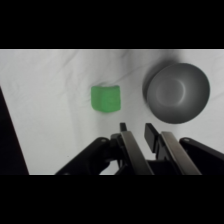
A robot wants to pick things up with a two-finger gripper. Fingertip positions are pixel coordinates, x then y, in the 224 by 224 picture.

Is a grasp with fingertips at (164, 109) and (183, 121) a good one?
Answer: No

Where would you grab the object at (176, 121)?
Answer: [[178, 82], [186, 61]]

